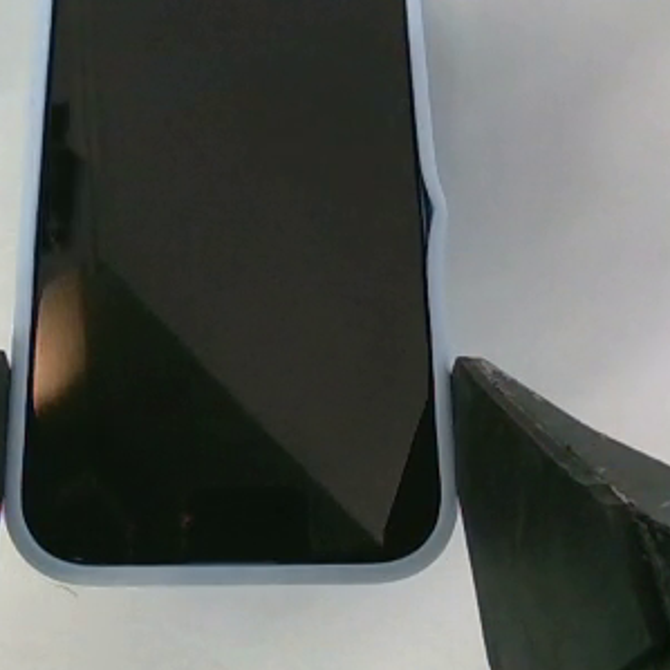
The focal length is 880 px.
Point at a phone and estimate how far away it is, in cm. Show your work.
Position in the image: (227, 382)
Endpoints: (28, 205), (438, 205)
Span in the image = 438 - 28 = 410 px
Real span ~ 7.6 cm
Distance = focal length * real span / span in the image = 880 * 7.6 / 410 = 16.3 cm
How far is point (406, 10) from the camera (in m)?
0.177
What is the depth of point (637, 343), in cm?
19.9
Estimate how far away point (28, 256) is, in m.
0.157
